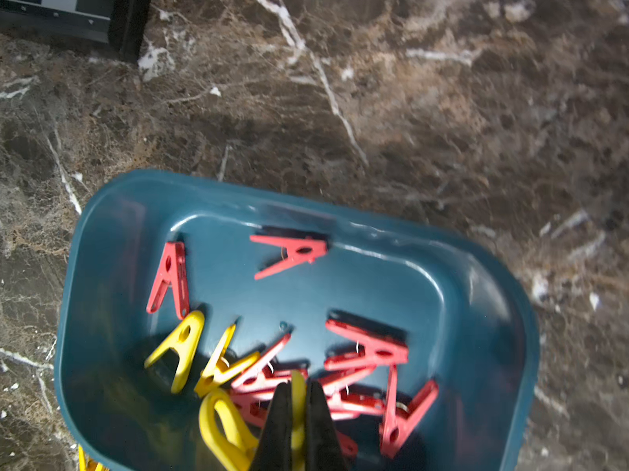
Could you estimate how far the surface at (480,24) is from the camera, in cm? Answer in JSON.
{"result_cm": 18.4}

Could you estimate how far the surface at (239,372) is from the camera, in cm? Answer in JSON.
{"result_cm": 18.8}

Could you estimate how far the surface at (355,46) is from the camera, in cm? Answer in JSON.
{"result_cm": 19.3}

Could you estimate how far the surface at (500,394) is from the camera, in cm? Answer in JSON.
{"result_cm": 13.1}

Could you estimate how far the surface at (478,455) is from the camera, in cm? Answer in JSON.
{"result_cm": 13.7}

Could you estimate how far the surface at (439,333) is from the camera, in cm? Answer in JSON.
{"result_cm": 18.4}

